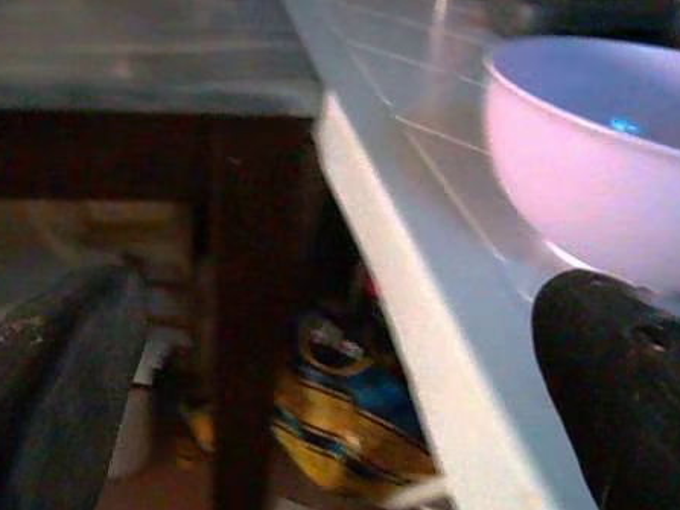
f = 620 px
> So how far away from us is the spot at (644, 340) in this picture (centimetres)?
7.5 centimetres
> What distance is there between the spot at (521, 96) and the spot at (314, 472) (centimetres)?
72.1 centimetres
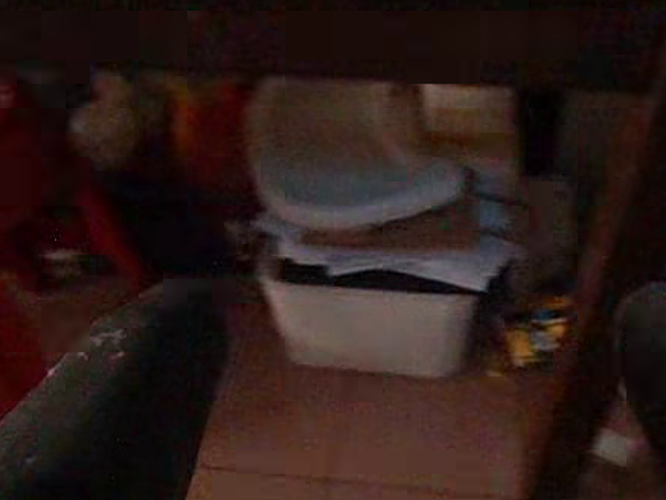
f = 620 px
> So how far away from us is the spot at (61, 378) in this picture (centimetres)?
7.1 centimetres
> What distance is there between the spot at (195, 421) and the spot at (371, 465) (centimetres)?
81.6 centimetres
